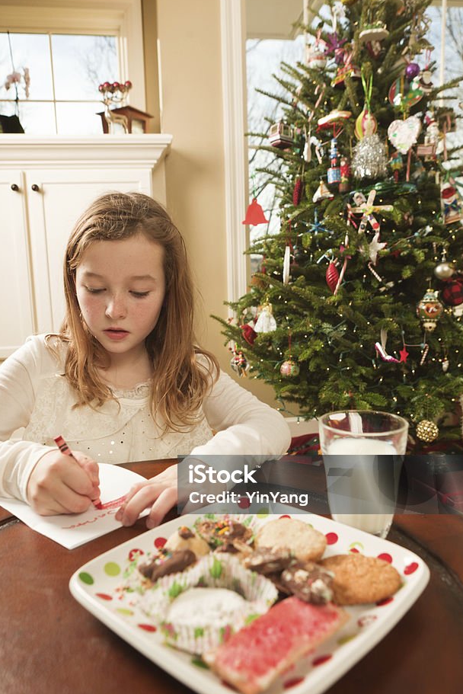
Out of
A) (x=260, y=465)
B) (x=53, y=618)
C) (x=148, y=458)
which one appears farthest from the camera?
(x=148, y=458)

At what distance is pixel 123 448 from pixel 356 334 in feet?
2.84

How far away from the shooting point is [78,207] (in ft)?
7.61

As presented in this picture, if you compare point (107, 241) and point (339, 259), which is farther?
point (339, 259)

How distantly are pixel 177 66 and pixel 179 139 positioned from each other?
0.33 meters

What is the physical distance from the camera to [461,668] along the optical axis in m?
0.40

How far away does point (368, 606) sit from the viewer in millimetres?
435

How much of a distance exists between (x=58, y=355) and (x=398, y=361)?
39.1 inches

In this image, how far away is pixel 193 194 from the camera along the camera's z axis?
2566mm

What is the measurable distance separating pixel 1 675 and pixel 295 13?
9.88 ft

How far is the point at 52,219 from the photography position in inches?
90.7

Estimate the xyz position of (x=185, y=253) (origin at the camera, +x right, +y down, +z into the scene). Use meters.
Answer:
(-0.11, -0.22, 1.22)

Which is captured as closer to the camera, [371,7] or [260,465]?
[260,465]

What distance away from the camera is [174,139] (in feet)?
8.26

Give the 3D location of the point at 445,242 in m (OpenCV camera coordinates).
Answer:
(0.67, -0.32, 1.60)

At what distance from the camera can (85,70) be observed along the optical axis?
2.87 meters

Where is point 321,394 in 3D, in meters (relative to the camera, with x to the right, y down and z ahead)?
(0.29, 0.15, 1.62)

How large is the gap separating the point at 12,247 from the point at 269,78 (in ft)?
5.16

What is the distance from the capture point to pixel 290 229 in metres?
1.81

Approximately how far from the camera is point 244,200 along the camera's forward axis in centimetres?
257

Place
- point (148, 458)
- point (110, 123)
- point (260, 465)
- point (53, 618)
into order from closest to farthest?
1. point (53, 618)
2. point (260, 465)
3. point (148, 458)
4. point (110, 123)

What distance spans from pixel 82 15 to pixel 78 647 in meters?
3.20

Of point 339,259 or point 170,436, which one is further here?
point 339,259
